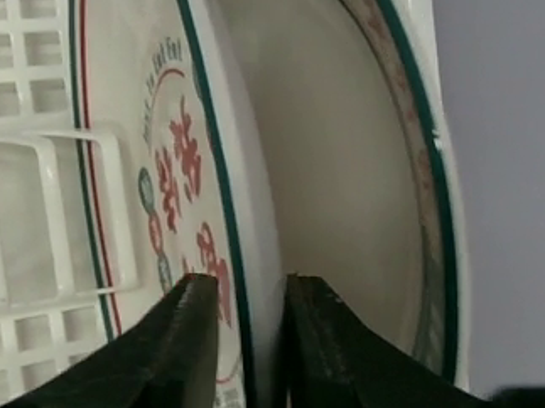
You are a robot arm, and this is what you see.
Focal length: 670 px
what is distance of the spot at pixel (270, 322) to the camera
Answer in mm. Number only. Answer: 119
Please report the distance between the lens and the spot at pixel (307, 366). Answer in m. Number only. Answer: 0.092
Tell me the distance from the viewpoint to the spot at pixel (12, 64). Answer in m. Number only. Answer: 0.272
